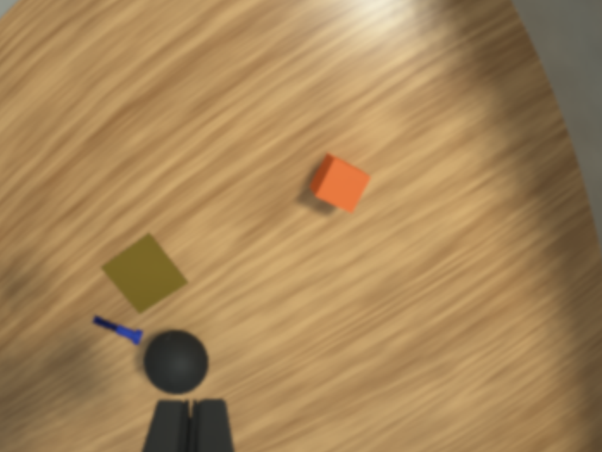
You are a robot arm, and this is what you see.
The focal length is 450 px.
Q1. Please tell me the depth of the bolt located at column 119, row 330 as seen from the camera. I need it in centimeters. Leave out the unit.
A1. 38.6

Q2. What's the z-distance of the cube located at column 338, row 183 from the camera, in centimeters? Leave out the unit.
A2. 34.9

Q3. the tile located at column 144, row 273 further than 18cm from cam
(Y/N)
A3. Y

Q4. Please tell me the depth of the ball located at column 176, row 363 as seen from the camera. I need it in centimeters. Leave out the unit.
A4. 35.5

